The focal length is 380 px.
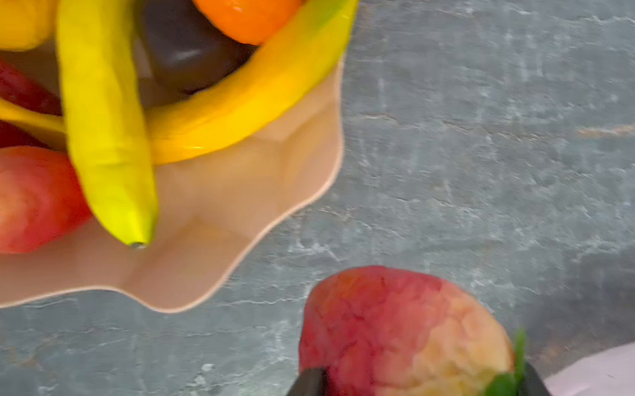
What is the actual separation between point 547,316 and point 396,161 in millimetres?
168

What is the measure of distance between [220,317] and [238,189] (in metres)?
0.091

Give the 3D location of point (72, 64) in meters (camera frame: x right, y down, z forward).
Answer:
(-0.115, -0.062, 0.213)

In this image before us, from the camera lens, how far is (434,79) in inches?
10.41

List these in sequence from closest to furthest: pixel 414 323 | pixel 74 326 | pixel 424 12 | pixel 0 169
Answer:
pixel 414 323
pixel 0 169
pixel 424 12
pixel 74 326

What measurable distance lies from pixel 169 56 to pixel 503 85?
220mm

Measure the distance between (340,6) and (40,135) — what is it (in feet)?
0.552

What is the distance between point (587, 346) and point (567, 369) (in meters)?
0.024

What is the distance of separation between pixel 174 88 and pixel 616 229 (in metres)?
0.332

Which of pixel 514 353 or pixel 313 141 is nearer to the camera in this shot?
pixel 514 353

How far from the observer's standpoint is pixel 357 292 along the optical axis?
3.65 inches

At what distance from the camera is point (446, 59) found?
0.263 metres

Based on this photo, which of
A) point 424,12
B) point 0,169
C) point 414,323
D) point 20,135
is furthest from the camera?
point 424,12

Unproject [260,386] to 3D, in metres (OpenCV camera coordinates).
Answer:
(-0.036, 0.123, 0.287)

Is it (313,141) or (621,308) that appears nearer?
(313,141)

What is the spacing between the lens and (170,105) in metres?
0.243

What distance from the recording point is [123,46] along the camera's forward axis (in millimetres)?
221

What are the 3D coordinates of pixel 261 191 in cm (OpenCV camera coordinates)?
(-3.1, -0.4, 23.9)

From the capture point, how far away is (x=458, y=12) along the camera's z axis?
0.852ft

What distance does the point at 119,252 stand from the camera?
245mm

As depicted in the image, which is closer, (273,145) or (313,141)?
(313,141)

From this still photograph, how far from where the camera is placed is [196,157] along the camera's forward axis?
0.262 m

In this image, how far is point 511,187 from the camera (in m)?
0.266
